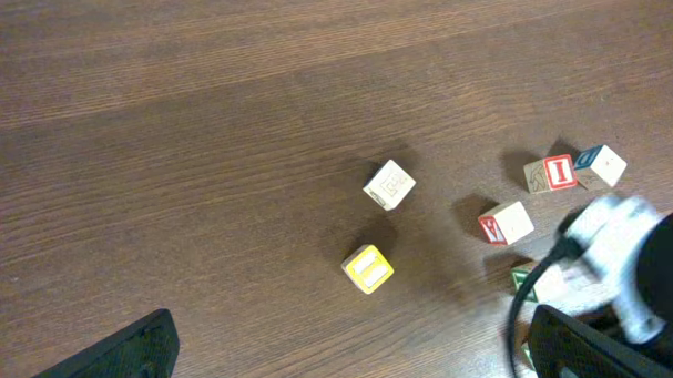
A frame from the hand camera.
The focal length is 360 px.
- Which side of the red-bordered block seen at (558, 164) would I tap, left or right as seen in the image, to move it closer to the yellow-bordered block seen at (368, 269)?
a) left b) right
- b
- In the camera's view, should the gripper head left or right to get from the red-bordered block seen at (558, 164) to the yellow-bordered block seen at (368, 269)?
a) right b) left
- b
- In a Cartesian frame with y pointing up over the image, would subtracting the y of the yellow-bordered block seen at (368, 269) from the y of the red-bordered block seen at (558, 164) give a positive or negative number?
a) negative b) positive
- b
